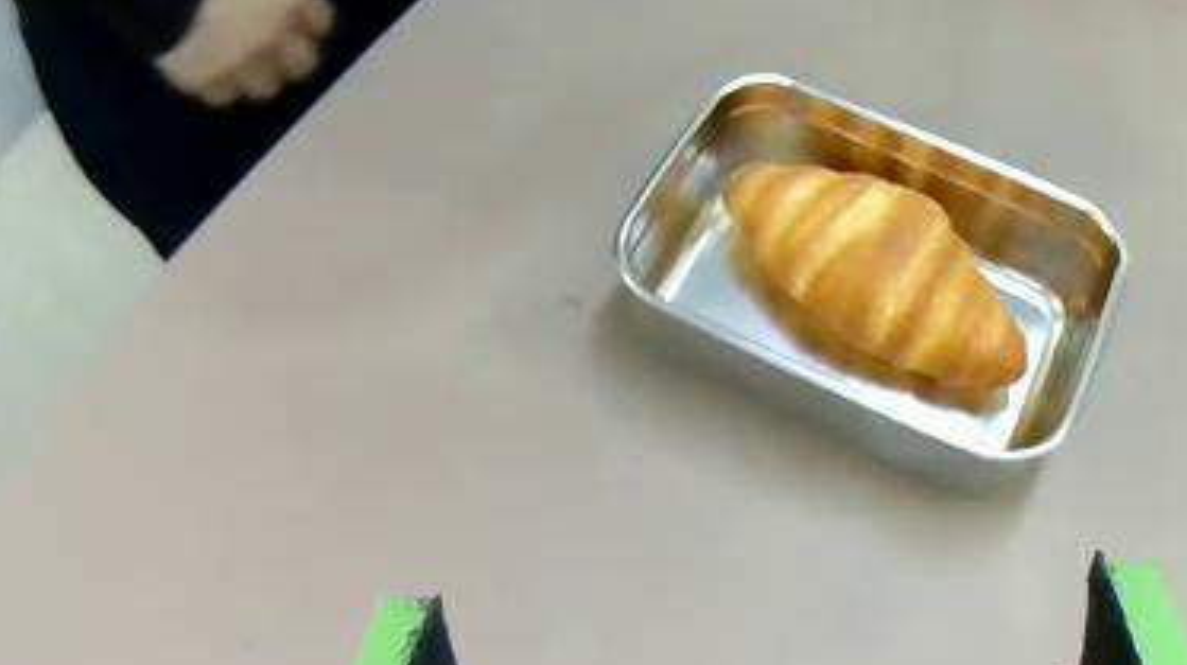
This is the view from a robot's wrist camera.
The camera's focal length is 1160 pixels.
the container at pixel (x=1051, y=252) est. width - 12.6 centimeters
